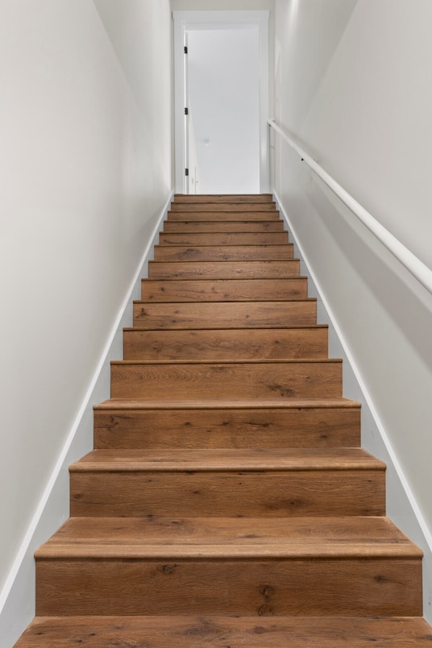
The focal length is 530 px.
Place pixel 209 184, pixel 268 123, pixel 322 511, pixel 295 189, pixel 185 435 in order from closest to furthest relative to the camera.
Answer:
pixel 322 511, pixel 185 435, pixel 295 189, pixel 268 123, pixel 209 184

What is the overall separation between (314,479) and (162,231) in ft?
8.18

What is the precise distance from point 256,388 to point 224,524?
685 mm

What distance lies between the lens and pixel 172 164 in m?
4.84

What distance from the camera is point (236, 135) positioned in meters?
8.04

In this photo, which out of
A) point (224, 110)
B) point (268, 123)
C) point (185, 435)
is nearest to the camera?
point (185, 435)

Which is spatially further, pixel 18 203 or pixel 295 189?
pixel 295 189

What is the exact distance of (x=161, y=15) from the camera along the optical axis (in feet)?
13.7

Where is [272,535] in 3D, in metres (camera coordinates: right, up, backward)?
(0.15, -0.57, -1.41)

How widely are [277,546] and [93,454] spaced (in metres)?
0.74

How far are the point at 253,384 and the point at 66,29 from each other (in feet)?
4.48

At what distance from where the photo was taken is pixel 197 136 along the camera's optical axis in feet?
26.8

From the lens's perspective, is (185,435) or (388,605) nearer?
(388,605)

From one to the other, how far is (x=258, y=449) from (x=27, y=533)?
2.58ft

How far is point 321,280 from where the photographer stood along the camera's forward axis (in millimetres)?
2598

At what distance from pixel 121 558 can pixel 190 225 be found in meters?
2.78

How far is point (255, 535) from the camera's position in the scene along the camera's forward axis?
141 cm

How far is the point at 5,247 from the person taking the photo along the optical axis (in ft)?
4.02

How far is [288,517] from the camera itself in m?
1.55

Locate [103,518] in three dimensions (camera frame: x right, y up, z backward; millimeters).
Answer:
(-336, -582, -1571)

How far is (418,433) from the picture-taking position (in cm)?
136

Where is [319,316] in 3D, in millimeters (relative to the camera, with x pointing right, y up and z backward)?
(501, 36, -2552)

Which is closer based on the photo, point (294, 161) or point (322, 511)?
point (322, 511)
